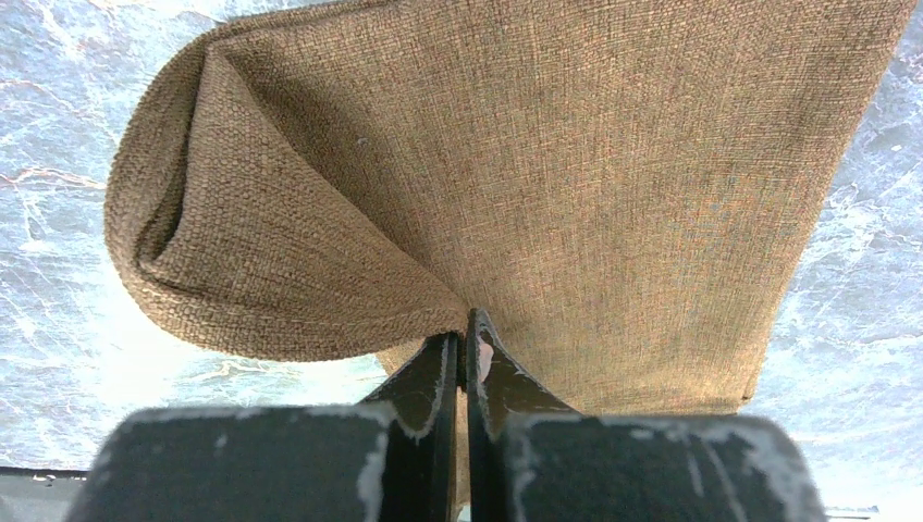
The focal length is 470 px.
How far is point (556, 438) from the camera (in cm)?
3.2
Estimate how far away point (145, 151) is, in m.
0.101
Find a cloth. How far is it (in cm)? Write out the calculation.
Position in the image: (402, 162)
Endpoints: (105, 207), (820, 207)
Apparent size = 820 - 105 = 715 px
Physical size: about 20.4 cm
Depth = focal length * physical size / apparent size = 470 * 20.4 / 715 = 13.4 cm
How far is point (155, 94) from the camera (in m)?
0.104
